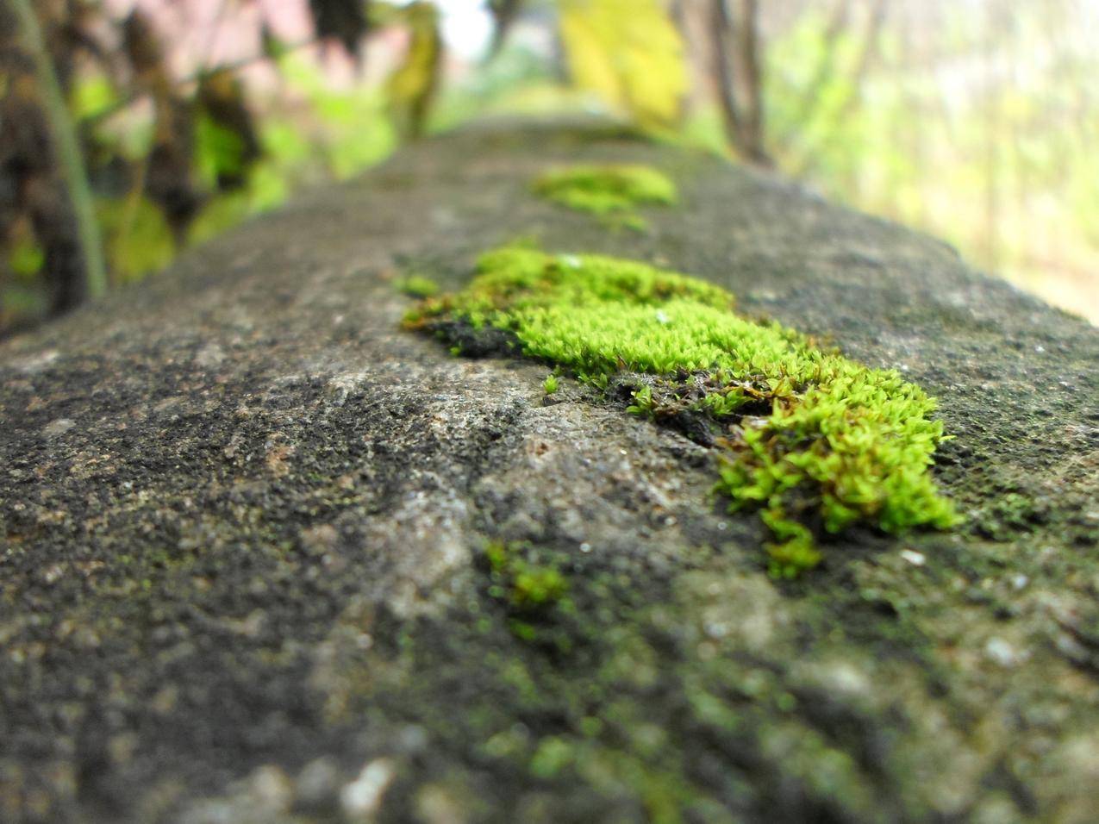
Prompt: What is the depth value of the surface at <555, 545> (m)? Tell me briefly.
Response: About 0.109 metres from the camera.

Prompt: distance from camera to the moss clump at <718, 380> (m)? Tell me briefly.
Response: About 0.130 metres from the camera.

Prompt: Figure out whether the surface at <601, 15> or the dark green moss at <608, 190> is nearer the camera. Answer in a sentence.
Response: That would be the dark green moss at <608, 190>.

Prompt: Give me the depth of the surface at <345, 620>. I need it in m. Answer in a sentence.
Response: It's roughly 0.103 metres from the lens.

